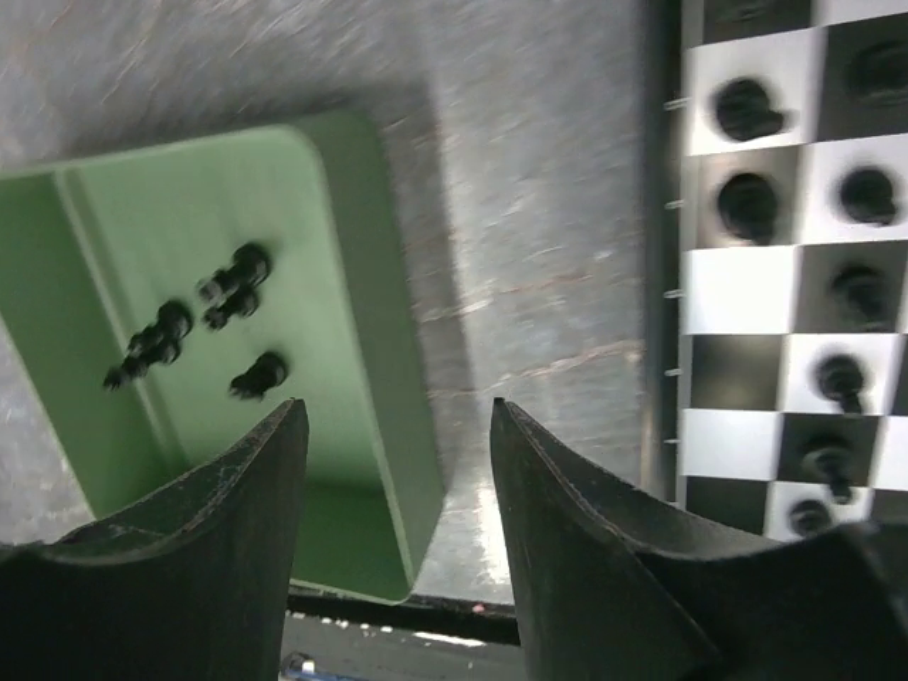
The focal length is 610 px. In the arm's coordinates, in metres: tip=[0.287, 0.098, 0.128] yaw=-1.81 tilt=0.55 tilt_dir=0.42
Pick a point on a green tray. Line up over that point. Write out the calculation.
Green tray: pixel (97, 234)
Going straight down, the gripper lands at: (501, 263)
Offset right in the image ≈ -0.208 m
Offset up in the image ≈ -0.007 m, after correcting for the viewing angle (in raw pixels, the point is above the landing spot)
Image right, in the arm's axes = (cos(yaw), sin(yaw)) = (cos(-1.81), sin(-1.81)) = (-0.237, -0.972)
Image up, in the arm's axes = (-sin(yaw), cos(yaw)) = (0.972, -0.237)
Move = offset right * image right + offset up * image up = -0.208 * (-0.237, -0.972) + (-0.007) * (0.972, -0.237) = (0.042, 0.204) m
Goal = tip + move = (0.287, 0.098) + (0.042, 0.204) = (0.329, 0.302) m
Distance to move = sqrt(0.042^2 + 0.204^2) = 0.208 m
Lined up before moving (within 0.02 m)? 0.208 >= 0.02, so no
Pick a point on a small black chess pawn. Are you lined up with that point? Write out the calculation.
Small black chess pawn: pixel (748, 119)
Going straight down, the gripper lands at: (501, 263)
Offset right in the image ≈ 0.076 m
Offset up in the image ≈ 0.060 m
Image right, in the arm's axes = (cos(yaw), sin(yaw)) = (cos(-1.81), sin(-1.81)) = (-0.237, -0.972)
Image up, in the arm's axes = (-sin(yaw), cos(yaw)) = (0.972, -0.237)
Move = offset right * image right + offset up * image up = 0.076 * (-0.237, -0.972) + 0.060 * (0.972, -0.237) = (0.040, -0.088) m
Goal = tip + move = (0.287, 0.098) + (0.040, -0.088) = (0.327, 0.010) m
Distance to move = sqrt(0.040^2 + (-0.088)^2) = 0.097 m
Lined up (within 0.02 m)? 0.097 >= 0.02, so no
